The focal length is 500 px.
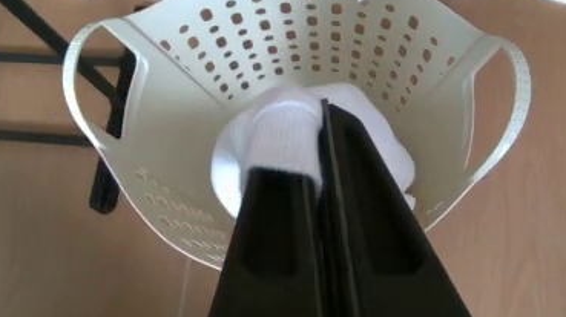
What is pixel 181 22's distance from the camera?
63.1 cm

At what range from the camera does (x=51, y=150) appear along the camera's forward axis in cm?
93.2

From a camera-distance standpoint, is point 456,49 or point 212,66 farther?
point 212,66

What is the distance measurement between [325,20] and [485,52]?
256 mm

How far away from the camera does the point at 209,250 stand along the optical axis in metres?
0.593

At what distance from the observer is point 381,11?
0.630 m

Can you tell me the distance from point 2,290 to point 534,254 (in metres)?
0.883

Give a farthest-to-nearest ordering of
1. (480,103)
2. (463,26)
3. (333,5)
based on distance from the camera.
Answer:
(480,103)
(333,5)
(463,26)

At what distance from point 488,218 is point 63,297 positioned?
28.05 inches

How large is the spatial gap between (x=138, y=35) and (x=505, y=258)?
620mm

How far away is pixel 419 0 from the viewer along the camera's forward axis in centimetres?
57.4

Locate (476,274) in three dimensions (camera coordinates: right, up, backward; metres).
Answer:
(0.295, -0.177, -0.765)

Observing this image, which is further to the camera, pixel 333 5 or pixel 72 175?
pixel 72 175

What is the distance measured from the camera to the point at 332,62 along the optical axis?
787mm

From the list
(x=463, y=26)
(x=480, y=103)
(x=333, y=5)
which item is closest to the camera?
(x=463, y=26)

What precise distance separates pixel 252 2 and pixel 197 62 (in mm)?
120

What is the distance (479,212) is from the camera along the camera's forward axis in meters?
0.790

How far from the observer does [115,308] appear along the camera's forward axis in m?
0.828

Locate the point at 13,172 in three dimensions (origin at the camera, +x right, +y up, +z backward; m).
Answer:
(-0.509, -0.026, -0.930)

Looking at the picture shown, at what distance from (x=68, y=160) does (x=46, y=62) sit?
0.723ft

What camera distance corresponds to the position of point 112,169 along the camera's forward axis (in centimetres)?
52.8

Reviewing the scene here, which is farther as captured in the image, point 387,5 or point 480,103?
point 480,103

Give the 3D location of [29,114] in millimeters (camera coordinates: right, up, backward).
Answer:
(-495, 87, -961)
